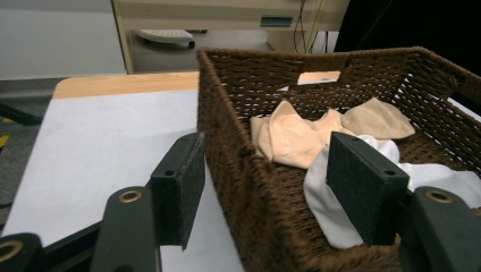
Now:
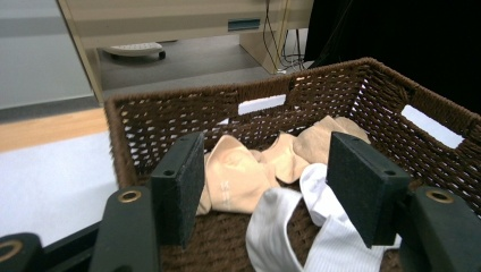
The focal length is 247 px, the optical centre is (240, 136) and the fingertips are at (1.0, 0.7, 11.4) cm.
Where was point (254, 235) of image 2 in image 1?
[314, 182]
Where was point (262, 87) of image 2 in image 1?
[323, 61]
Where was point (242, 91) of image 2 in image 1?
[306, 61]
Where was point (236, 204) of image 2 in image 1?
[294, 159]
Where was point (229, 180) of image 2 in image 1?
[289, 138]
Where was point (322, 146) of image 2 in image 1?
[369, 122]
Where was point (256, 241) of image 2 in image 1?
[317, 187]
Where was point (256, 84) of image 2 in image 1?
[320, 57]
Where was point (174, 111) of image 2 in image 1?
[246, 71]
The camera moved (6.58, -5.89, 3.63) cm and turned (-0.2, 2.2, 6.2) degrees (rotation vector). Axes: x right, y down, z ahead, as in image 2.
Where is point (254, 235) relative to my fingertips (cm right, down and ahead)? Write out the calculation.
In image 1: (314, 182)
Lens distortion: small
With the camera's turn undone = (314, 182) rotated by (0.2, -2.2, -6.2) degrees = (308, 173)
Parallax in y = 173 − 235 = -62 px
Pixels from centre = 173 − 136 = 37 px
Depth = (focal length × move down − pixels from centre × move ahead) / parallax = (247 × (-5.89) − 37 × 3.63) / (-62) = (-1454.83 − 134.31) / (-62) = -1589.14 / (-62) = 25.6 cm
Right of the camera = (x − centre x) × depth / focal length = (254 − 240) × 25.6 / 247 = 1.5 cm
Down from the camera = (y − centre y) × depth / focal length = (235 − 136) × 25.6 / 247 = 10.3 cm
Offset = (right, down, depth) − fingertips = (1.5, 10.3, 25.6) − (1.0, 0.7, 11.4) = (0.5, 9.6, 14.2) cm
Between the fingers? no
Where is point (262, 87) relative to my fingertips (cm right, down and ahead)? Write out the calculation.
In image 1: (323, 61)
Lens distortion: small
With the camera's turn undone = (323, 61) rotated by (0.2, -2.2, -6.2) degrees = (304, 53)
Parallax in x = 304 − 262 = 42 px
Pixels from centre = 304 − 240 = 64 px
Depth = (focal length × move right − pixels from centre × move ahead) / parallax = (247 × 6.58 − 64 × 3.63) / 42 = (1625.26 − 232.32) / 42 = 1392.94 / 42 = 33.2 cm
Right of the camera = (x − centre x) × depth / focal length = (262 − 240) × 33.2 / 247 = 3.0 cm
Down from the camera = (y − centre y) × depth / focal length = (87 − 136) × 33.2 / 247 = -6.6 cm
Offset = (right, down, depth) − fingertips = (3.0, -6.6, 33.2) − (1.0, 0.7, 11.4) = (2.0, -7.3, 21.8) cm
Between the fingers? no
